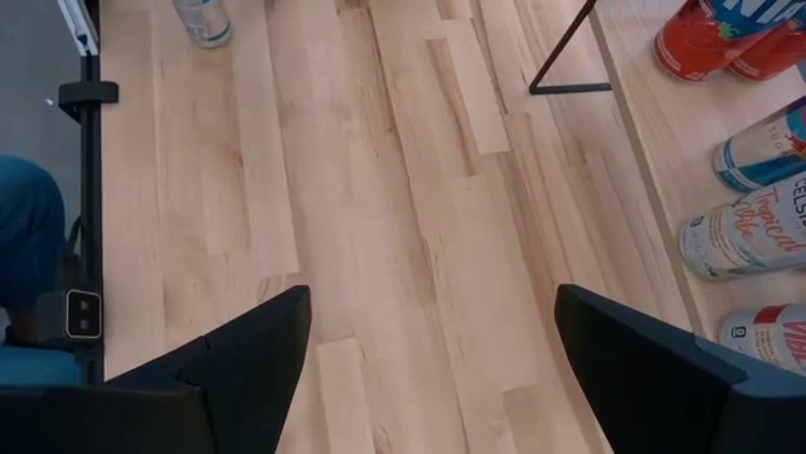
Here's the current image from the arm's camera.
If this photo were cropped to just its right half, would most of the white can at (762,333) survive the crop?
Answer:
yes
When the gripper slides sideways to push the red can at (776,52), which side of the gripper leads, left or right, from the camera's view?
Answer:
right
Would a small move of the gripper to the camera's right take it farther from the white can at (762,333)?
Answer:
no
